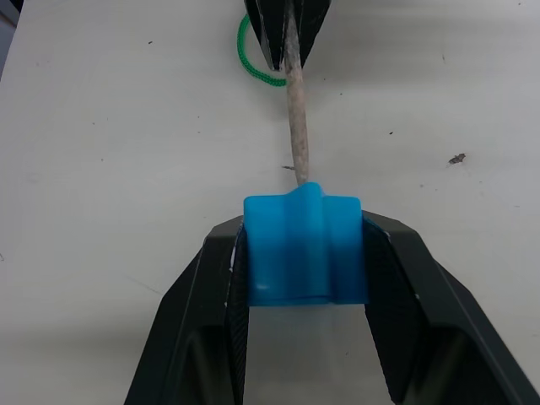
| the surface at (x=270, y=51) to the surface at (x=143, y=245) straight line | 70 millimeters |
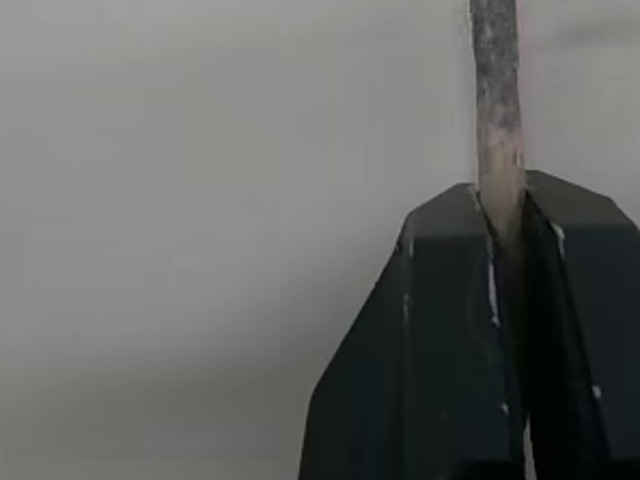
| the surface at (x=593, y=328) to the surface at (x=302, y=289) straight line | 42 millimeters |
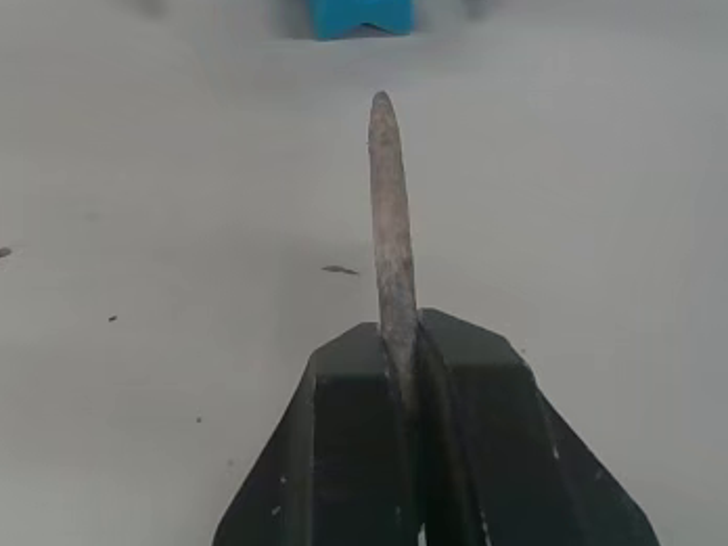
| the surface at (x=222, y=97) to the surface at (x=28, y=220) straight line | 45 millimeters |
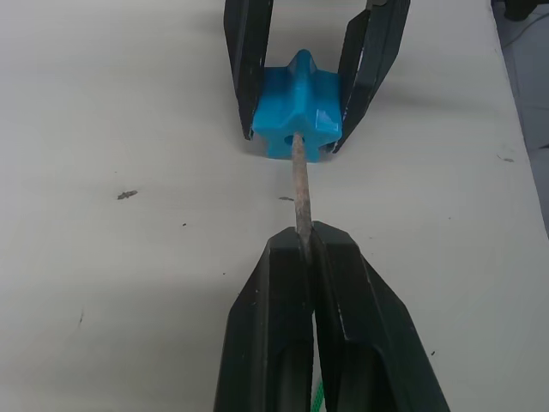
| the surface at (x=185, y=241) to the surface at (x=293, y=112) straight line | 58 millimeters |
